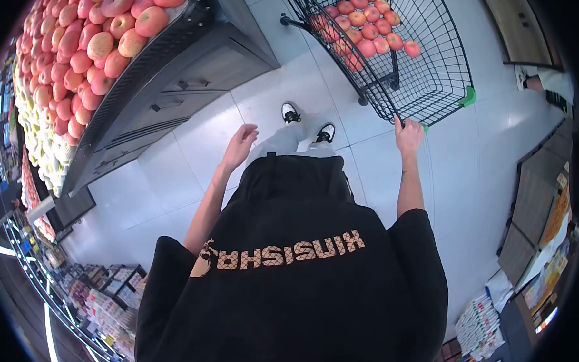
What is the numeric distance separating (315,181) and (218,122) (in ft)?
3.551

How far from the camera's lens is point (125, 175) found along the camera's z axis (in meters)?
1.628

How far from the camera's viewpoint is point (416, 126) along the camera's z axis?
1.541 ft

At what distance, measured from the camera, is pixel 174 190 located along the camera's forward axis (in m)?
1.558

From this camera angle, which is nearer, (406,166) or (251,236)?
(251,236)

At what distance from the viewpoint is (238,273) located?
23.0 centimetres

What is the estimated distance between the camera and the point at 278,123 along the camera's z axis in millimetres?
1199

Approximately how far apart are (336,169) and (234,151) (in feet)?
0.842

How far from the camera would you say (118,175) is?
5.384 feet

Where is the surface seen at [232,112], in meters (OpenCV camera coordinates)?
(-0.387, -0.465, 1.249)

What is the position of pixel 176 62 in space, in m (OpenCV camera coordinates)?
(-0.307, -0.326, 0.407)

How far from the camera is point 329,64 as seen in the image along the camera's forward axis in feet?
3.440

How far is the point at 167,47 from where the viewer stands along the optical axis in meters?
0.352

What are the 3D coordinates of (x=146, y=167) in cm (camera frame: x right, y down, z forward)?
(-136.6, -12.3, 153.2)

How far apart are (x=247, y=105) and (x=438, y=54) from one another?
1125mm

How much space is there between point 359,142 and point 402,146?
31.08 inches

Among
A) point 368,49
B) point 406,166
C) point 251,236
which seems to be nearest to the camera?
point 251,236

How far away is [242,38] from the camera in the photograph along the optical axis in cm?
49.4

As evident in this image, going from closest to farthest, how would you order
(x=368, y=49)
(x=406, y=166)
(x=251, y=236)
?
(x=251, y=236)
(x=406, y=166)
(x=368, y=49)

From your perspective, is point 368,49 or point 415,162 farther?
point 368,49

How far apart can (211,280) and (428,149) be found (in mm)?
1527

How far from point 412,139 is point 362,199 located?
94.9cm
